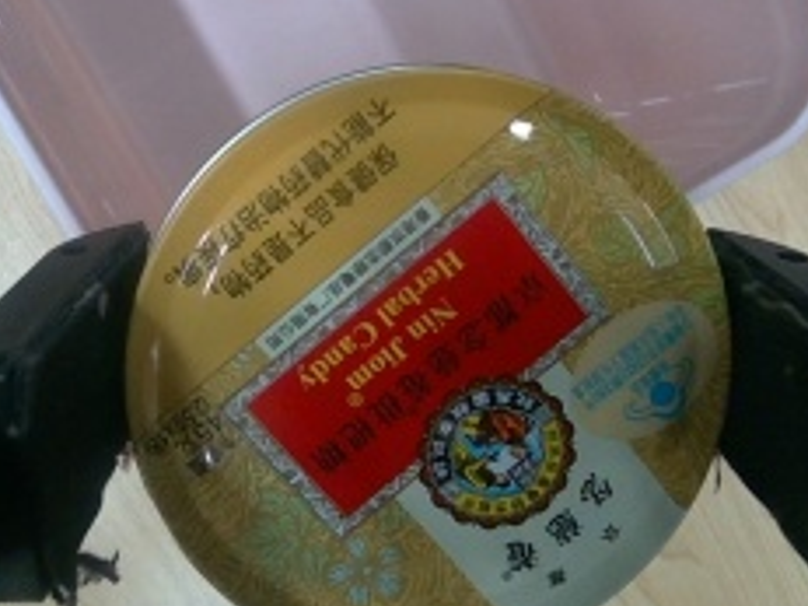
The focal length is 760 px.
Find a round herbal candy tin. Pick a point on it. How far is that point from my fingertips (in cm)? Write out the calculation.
Where the fingertips would meet: at (401, 299), depth ≈ 11.2 cm
Round herbal candy tin: at (428, 352), depth ≈ 8.3 cm
Ahead = object depth - fingertip depth = 8.3 - 11.2 = -2.9 cm
Right of the fingertips ≈ 0.1 cm
Down from the fingertips ≈ 0.4 cm
Total distance = √(ahead² + right² + down²) = √((-2.9)² + 0.1² + 0.4²) = 2.9 cm
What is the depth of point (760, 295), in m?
0.08
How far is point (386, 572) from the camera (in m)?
0.09
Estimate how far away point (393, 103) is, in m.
0.08
